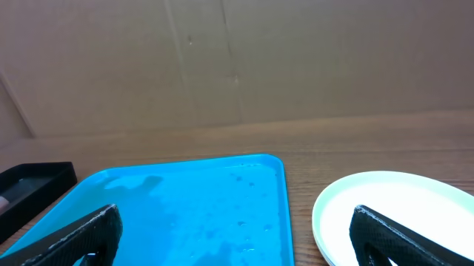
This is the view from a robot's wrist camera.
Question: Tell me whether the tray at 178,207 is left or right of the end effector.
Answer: left

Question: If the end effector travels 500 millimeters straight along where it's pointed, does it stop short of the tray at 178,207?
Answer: No

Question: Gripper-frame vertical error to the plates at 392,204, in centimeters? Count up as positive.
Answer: -14.0

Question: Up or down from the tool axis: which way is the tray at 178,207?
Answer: down

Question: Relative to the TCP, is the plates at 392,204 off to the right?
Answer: Yes

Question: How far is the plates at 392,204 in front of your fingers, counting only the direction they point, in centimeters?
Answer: 16.9

